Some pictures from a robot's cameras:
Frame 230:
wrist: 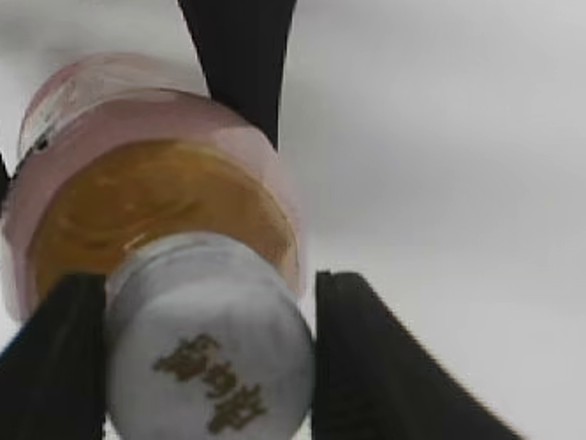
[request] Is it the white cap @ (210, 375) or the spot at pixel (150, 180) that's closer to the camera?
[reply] The white cap @ (210, 375).
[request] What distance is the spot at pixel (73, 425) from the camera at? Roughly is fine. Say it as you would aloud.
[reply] Four inches.
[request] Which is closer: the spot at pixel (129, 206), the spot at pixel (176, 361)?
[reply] The spot at pixel (176, 361).
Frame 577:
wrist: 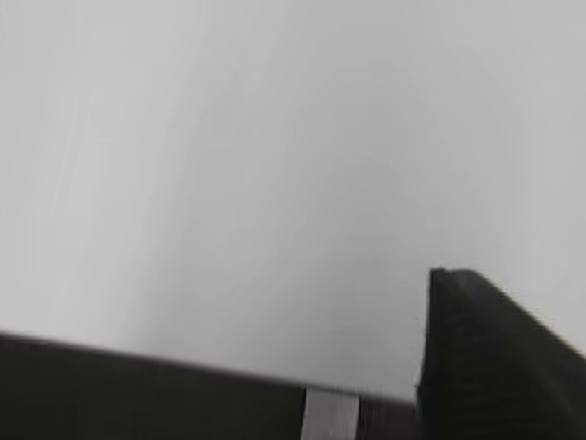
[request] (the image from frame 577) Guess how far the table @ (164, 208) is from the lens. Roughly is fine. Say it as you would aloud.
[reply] Thirteen inches.
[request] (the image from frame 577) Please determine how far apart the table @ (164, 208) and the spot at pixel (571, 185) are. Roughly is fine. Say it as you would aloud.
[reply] Six inches.
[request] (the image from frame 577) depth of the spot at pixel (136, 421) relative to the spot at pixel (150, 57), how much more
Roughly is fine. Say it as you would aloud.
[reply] Thirty-two inches.
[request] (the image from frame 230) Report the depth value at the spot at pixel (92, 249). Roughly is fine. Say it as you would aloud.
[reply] Five inches.
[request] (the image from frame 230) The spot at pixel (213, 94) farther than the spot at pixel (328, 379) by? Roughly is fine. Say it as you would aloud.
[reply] Four inches.
